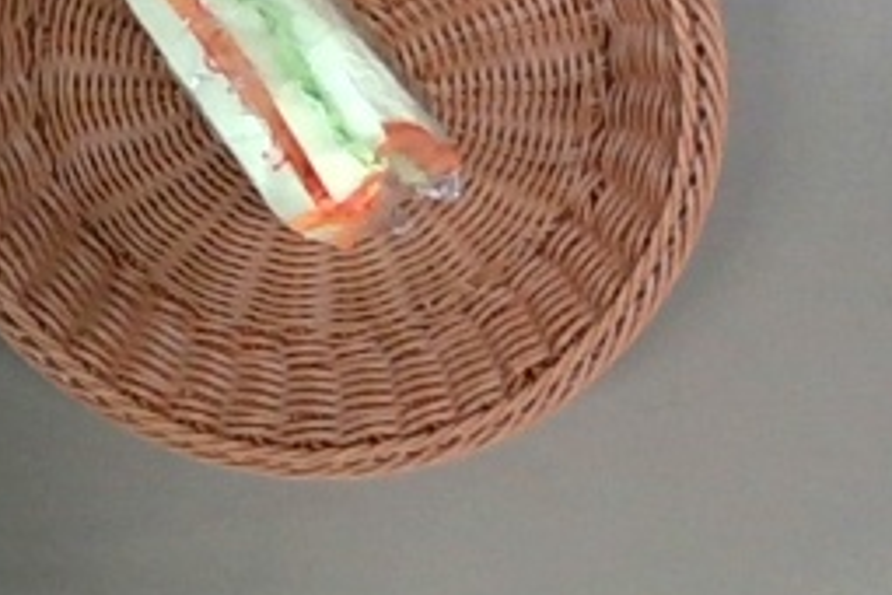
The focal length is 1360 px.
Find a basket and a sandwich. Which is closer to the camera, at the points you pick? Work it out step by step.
Basket: pixel (620, 229), depth ~ 50.9 cm
Sandwich: pixel (278, 54), depth ~ 43.0 cm
Comparison: 43.0 < 50.9
Closer: sandwich
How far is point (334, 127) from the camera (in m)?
0.415
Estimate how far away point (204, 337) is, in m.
0.551
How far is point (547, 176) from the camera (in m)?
0.527
